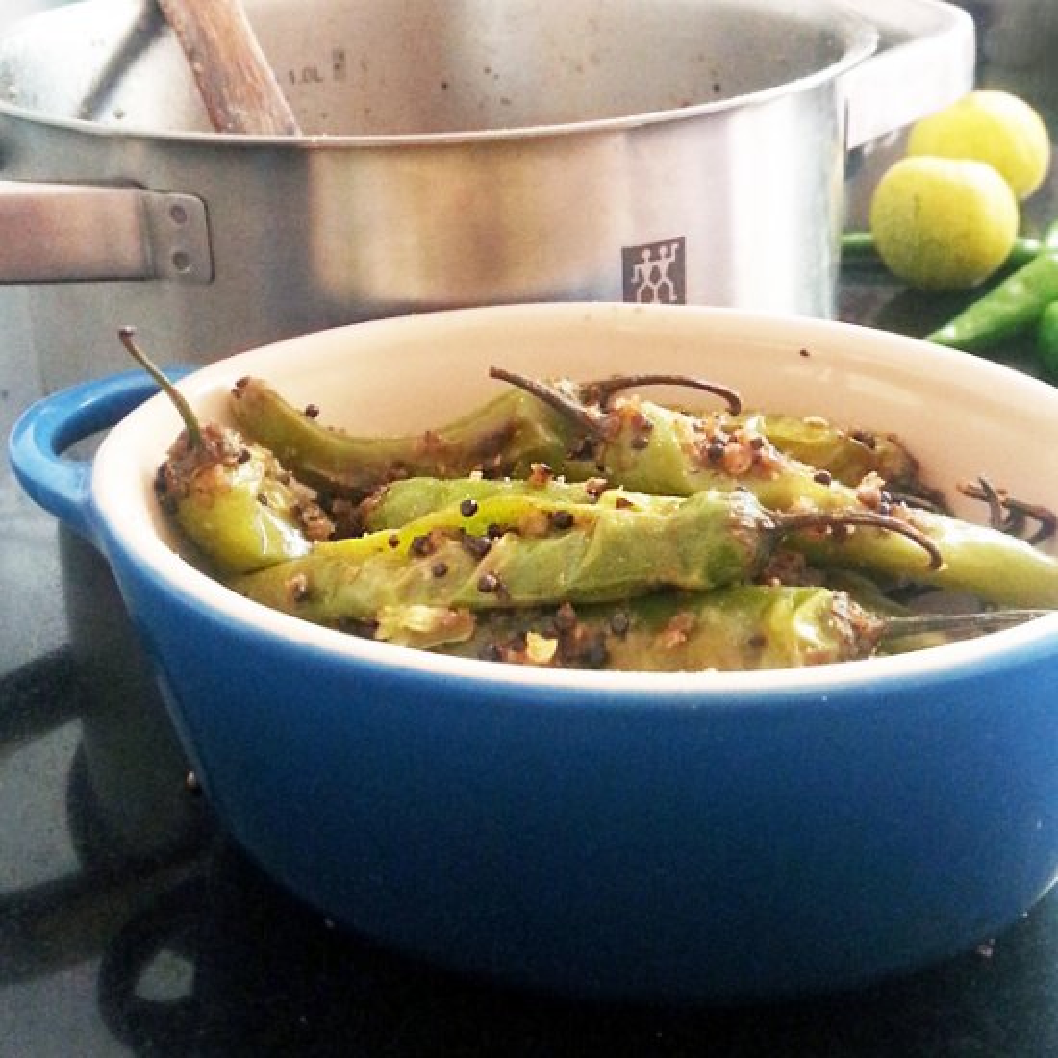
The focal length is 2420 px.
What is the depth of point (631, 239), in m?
0.45
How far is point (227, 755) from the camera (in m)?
0.36
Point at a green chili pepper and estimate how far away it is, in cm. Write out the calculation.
Location: (545, 554)
Edge pixels: (233, 583), (908, 526)
Size in the image = sqrt((908 - 233)**2 + (583 - 526)**2) = 677 px
Real size ~ 10.4 cm
Distance from the camera = focal length * real size / size in the image = 2420 * 10.4 / 677 = 37.2 cm
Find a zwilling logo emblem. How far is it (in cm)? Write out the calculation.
Location: (656, 272)
Edge pixels: (626, 289), (685, 254)
Size in the image = sqrt((685 - 626)**2 + (289 - 254)**2) = 69 px
Real size ~ 1.3 cm
Distance from the camera = focal length * real size / size in the image = 2420 * 1.3 / 69 = 45.6 cm
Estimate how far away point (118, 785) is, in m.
0.42
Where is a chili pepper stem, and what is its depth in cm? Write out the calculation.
Location: (858, 520)
Edge pixels: (776, 514), (935, 543)
Size in the image = sqrt((935 - 776)**2 + (543 - 514)**2) = 162 px
Real size ~ 2.4 cm
Distance from the camera = focal length * real size / size in the image = 2420 * 2.4 / 162 = 35.9 cm
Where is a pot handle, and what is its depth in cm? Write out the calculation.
Location: (68, 431)
Edge pixels: (33, 501), (131, 370)
Size in the image = sqrt((131 - 33)**2 + (501 - 370)**2) = 164 px
Real size ~ 2.9 cm
Distance from the camera = focal length * real size / size in the image = 2420 * 2.9 / 164 = 42.8 cm
